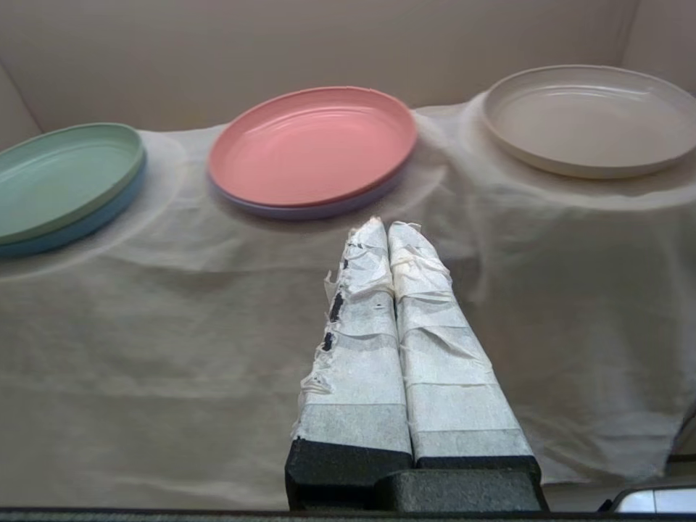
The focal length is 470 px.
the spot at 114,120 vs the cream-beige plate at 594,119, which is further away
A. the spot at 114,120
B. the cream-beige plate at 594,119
A

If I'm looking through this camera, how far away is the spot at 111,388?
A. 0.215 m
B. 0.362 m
B

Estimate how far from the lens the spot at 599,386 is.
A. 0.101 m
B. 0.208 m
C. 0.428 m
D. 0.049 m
C

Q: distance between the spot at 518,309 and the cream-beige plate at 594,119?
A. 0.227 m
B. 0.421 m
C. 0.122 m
A

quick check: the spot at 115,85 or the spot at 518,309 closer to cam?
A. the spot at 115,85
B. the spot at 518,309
B

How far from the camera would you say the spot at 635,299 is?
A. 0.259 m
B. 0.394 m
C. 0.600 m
B

